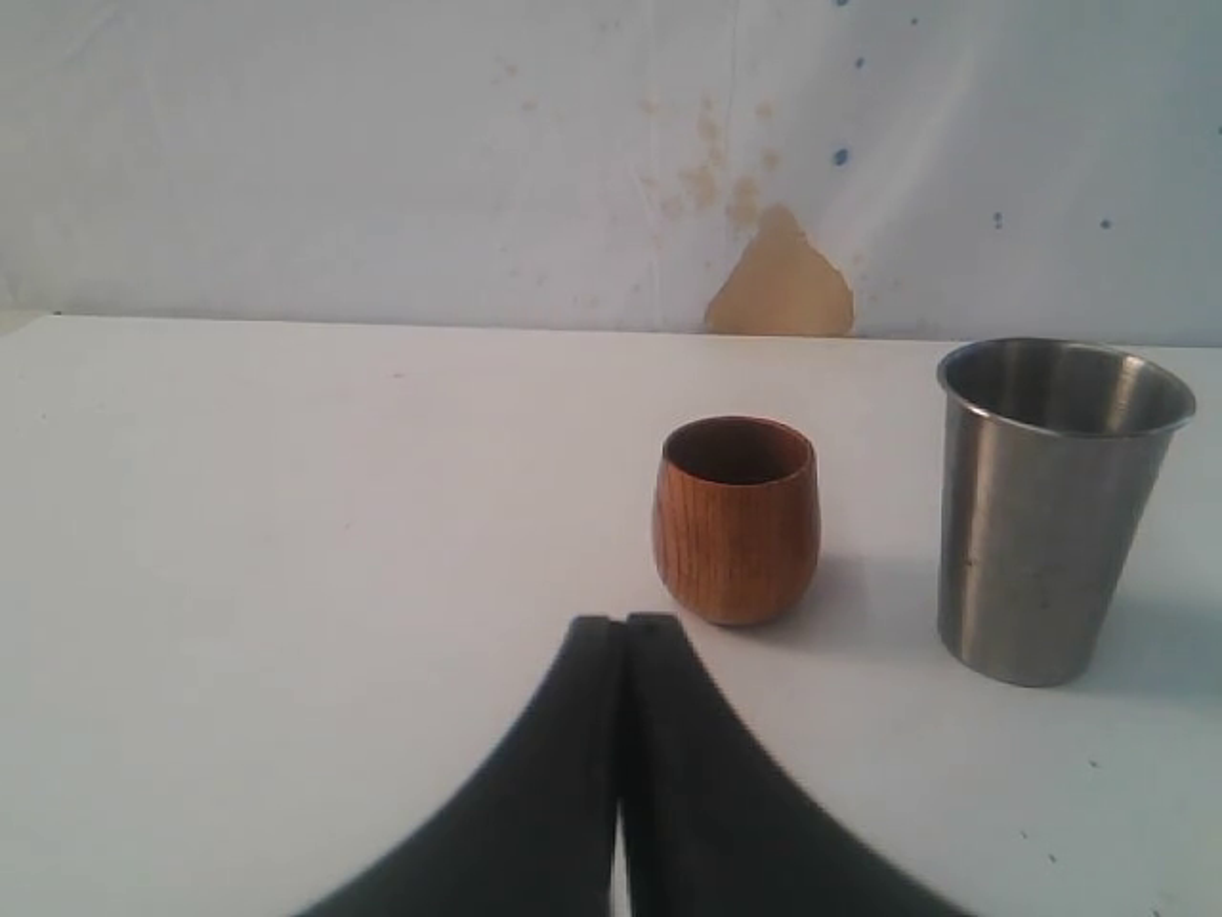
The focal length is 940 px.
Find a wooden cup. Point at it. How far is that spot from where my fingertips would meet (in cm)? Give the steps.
Where the fingertips would meet: pixel (620, 667), depth: about 12.0 cm
Wooden cup: pixel (736, 507), depth: about 39.3 cm
Forward = object depth - fingertip depth = 39.3 - 12.0 = 27.3 cm
Right of the fingertips: about 5.2 cm
Down from the fingertips: about 0.6 cm
Straight-line distance = sqrt(forward^2 + right^2 + down^2) = sqrt(27.3^2 + 5.2^2 + 0.6^2) = 27.8 cm
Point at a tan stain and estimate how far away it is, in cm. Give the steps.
Location: (783, 287)
Edges: (779, 205), (779, 335)
Apparent size = 335 - 205 = 130 px
Actual size: about 9.7 cm
Depth = focal length * actual size / apparent size = 940 * 9.7 / 130 = 70.1 cm
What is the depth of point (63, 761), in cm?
35.9
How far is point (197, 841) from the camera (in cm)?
32.8
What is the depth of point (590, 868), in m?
0.066
